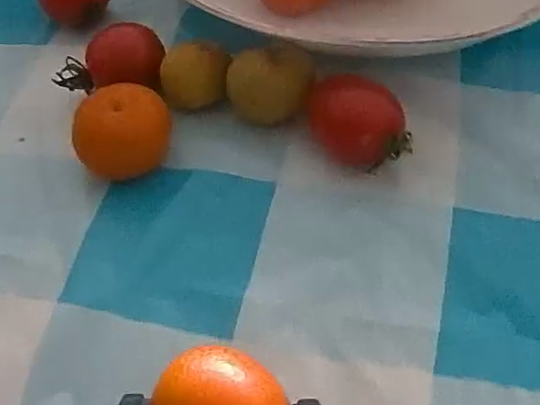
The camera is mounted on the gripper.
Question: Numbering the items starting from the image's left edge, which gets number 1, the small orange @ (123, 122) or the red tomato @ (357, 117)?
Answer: the small orange

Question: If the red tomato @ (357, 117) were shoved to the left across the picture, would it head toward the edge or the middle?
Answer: the middle

